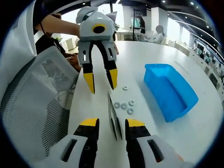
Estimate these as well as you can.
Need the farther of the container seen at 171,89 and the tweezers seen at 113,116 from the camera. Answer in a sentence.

In terms of distance to the camera, between the container seen at 171,89 and the tweezers seen at 113,116 the larger belongs to the container.

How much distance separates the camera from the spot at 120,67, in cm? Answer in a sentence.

The estimated depth of the spot at 120,67 from the camera is 28.3 centimetres.

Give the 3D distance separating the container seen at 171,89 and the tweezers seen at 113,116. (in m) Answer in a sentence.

The real-world distance between the container seen at 171,89 and the tweezers seen at 113,116 is approximately 0.204 metres.

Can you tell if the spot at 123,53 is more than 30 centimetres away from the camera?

Yes

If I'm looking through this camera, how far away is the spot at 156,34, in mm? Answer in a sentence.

The spot at 156,34 lies at roughly 1587 millimetres from the camera.

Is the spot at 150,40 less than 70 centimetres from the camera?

No

